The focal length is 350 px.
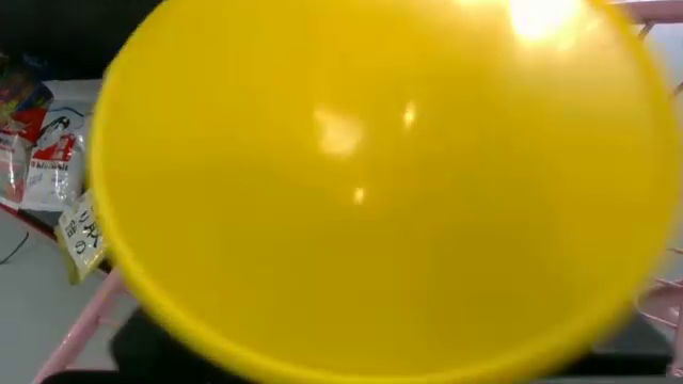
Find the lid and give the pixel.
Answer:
(385, 182)

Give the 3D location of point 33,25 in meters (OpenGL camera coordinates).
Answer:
(-0.523, 0.288, -0.597)

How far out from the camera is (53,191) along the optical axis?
1.670 feet

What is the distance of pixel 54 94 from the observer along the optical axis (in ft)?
1.884

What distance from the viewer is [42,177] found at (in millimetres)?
524

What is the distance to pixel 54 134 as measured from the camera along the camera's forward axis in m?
0.535

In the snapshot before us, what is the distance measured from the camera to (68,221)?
46.1 centimetres

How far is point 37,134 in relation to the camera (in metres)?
0.564

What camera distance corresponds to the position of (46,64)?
68.6cm

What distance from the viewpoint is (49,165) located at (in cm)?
52.1

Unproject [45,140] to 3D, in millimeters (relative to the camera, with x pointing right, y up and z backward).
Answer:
(-457, 83, -542)
